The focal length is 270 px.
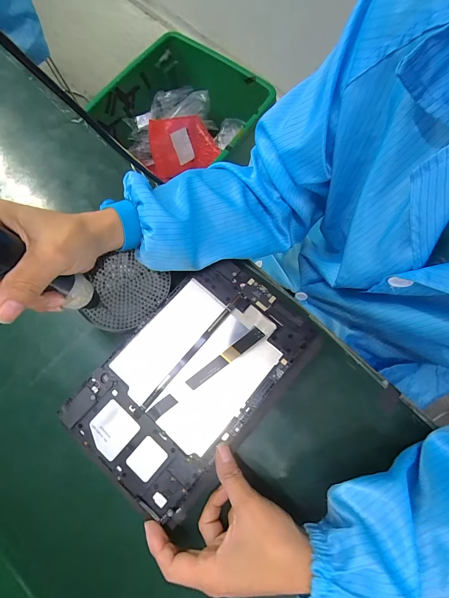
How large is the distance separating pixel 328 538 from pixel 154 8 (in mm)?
1622

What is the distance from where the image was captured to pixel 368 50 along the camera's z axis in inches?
8.35

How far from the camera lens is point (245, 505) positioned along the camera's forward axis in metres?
0.230

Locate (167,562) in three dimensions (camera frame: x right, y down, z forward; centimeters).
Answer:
(-4.6, 21.3, 22.2)

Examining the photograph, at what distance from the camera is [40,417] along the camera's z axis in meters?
0.296

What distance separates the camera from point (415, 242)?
0.228 meters

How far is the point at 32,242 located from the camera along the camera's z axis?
20.0cm

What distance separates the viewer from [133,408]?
10.98 inches

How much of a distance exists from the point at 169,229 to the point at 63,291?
0.110 m

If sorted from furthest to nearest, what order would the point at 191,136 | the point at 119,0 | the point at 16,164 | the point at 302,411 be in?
the point at 119,0
the point at 191,136
the point at 16,164
the point at 302,411

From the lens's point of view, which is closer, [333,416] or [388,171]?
[388,171]

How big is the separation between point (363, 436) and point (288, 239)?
0.249 m

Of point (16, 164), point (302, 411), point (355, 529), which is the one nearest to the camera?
point (355, 529)

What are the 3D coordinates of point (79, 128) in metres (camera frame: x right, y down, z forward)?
(-0.208, -0.243, 0.393)

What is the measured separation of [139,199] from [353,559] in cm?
32.7

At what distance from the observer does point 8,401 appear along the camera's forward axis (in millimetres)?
305

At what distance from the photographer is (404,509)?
0.218 m

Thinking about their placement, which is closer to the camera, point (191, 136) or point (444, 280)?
point (444, 280)

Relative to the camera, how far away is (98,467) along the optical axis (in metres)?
0.266

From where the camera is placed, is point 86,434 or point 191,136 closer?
point 86,434

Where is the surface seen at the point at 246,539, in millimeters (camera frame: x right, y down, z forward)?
(17, 189, 216)

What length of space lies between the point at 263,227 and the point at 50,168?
0.980 feet

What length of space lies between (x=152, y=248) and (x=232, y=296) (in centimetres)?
10.2
